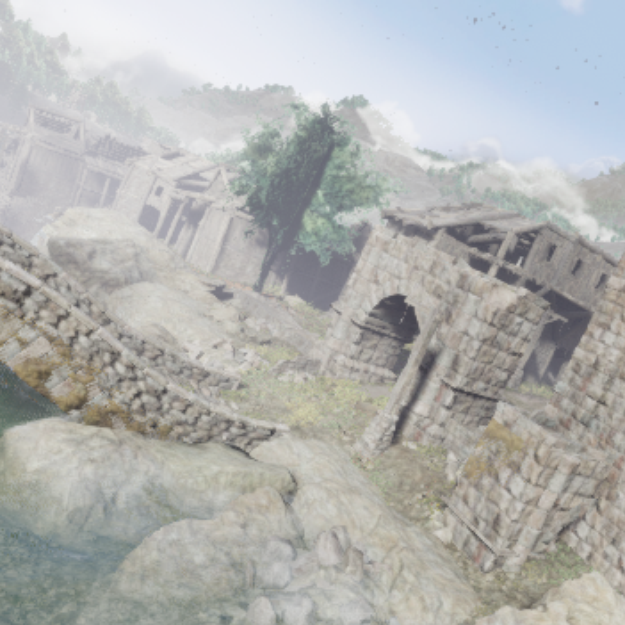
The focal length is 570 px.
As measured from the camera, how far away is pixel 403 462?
55.4 ft

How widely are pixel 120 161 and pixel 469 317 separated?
6980 centimetres

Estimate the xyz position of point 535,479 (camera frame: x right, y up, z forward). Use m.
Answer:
(5.16, -3.89, 12.26)

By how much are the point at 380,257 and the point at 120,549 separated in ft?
47.4

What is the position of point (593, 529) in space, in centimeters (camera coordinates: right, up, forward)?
(722, -559, 1323)

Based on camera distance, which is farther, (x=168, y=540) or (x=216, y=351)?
(x=216, y=351)

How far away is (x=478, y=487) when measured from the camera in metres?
13.6

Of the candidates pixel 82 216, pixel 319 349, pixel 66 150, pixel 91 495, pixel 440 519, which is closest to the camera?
pixel 91 495

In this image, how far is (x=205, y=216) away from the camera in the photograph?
4950 centimetres

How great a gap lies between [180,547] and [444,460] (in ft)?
29.4

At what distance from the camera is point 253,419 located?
1677 centimetres

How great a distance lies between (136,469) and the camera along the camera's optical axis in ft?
44.8

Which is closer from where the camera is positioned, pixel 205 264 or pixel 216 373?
pixel 216 373

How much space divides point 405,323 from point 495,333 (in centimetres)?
575

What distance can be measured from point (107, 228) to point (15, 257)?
91.0 feet

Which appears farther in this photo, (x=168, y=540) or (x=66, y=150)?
(x=66, y=150)

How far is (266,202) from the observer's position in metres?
36.6

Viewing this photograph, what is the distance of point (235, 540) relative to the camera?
1207cm

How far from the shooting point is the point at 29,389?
16442 millimetres

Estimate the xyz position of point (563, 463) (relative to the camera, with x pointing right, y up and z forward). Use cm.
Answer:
(590, -356, 1236)

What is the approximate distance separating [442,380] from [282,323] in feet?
45.0

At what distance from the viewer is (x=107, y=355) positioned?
14072 millimetres

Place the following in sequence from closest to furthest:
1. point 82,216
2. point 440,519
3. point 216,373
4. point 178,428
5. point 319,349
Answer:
point 440,519, point 178,428, point 216,373, point 319,349, point 82,216
